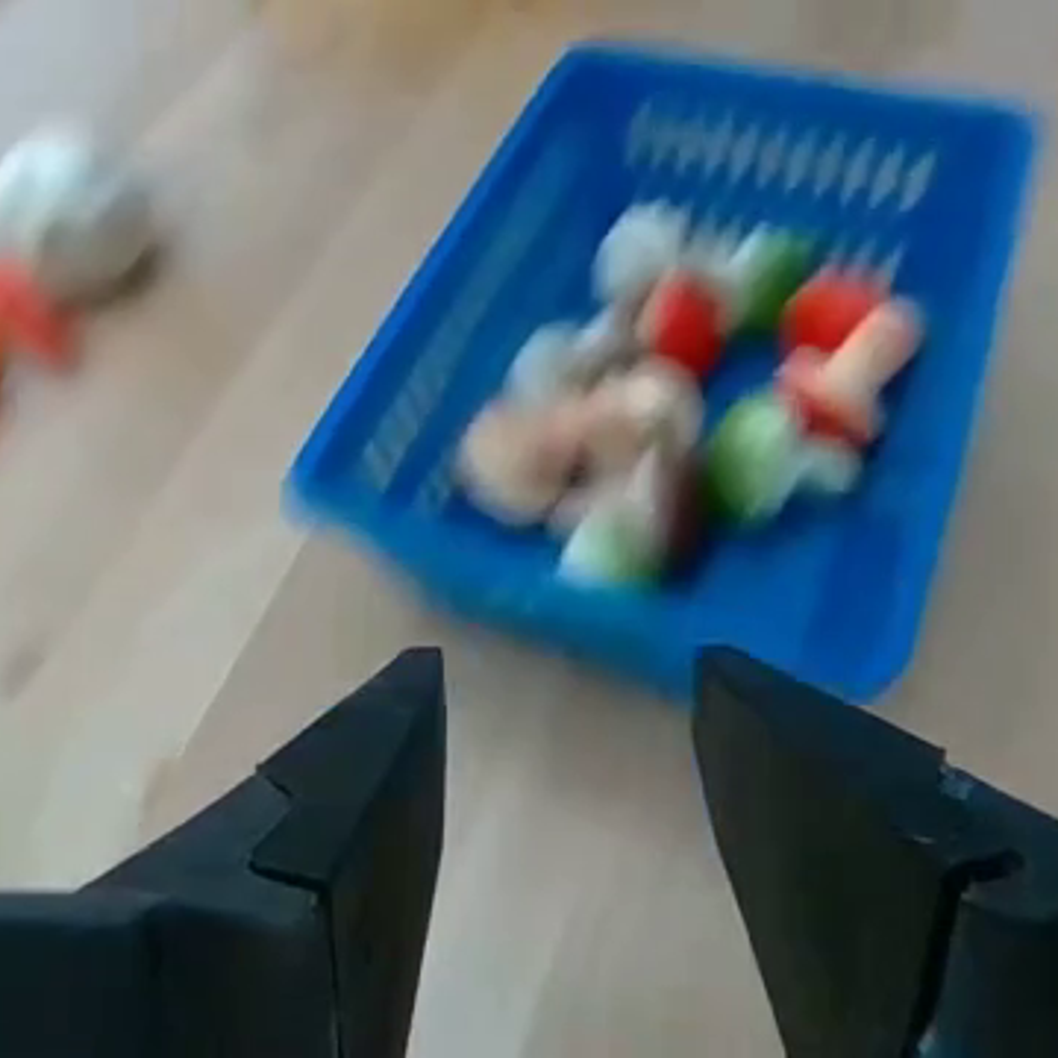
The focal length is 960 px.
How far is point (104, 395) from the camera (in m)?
0.279
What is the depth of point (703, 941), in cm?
18.2
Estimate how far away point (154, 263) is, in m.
0.307
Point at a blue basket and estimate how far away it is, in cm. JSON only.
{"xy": [889, 171], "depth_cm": 23.0}
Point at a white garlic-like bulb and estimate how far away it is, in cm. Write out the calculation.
Pixel: (66, 207)
Edges: (28, 265), (116, 155)
Apparent span = √((116 − 28)² + (265 − 155)²) = 141 px
Physical span ≈ 4.2 cm
Distance = focal length × physical span ÷ apparent span = 960 × 4.2 ÷ 141 = 28.6 cm
